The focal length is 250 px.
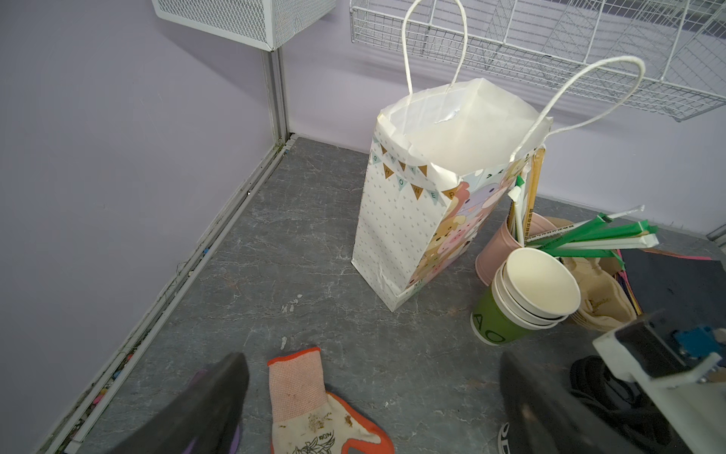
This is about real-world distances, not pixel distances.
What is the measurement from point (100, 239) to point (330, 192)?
369 mm

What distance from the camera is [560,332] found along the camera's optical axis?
0.43 m

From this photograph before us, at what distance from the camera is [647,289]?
451mm

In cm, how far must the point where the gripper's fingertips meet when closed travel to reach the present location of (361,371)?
29.8

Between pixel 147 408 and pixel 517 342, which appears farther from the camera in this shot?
pixel 517 342

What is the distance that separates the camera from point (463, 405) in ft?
1.14

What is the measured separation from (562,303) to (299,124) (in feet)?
2.21

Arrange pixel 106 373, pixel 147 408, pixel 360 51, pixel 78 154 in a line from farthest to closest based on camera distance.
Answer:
pixel 360 51
pixel 106 373
pixel 147 408
pixel 78 154

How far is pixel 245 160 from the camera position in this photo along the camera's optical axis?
591mm

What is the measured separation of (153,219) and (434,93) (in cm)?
44.4

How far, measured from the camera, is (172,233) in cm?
43.3

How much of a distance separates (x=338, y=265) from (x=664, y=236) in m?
0.83

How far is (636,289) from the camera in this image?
45.0 centimetres

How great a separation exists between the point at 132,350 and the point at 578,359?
690 millimetres

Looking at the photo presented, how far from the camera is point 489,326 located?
370 mm

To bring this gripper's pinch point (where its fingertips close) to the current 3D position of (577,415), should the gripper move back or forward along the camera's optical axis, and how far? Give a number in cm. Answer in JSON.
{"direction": "back", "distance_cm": 3.1}

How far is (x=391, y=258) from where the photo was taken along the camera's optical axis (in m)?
0.35

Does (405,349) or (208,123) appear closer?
(405,349)

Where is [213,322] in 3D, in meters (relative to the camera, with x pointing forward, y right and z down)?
(0.371, -0.223, 0.135)

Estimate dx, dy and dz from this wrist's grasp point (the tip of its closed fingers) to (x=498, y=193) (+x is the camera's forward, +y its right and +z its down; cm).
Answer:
(19.5, 15.0, -8.2)

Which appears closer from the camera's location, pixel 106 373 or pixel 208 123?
pixel 106 373

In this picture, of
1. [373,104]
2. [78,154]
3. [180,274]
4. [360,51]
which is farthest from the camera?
[373,104]

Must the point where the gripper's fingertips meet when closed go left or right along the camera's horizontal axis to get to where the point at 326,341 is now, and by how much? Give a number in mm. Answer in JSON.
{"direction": "left", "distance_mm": 58}

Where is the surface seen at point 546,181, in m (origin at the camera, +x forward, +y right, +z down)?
(0.675, 0.478, -0.106)

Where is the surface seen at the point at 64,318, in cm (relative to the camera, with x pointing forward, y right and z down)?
(30.1, -35.8, 10.5)

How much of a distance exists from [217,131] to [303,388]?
444mm

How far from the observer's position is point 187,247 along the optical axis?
1.543ft
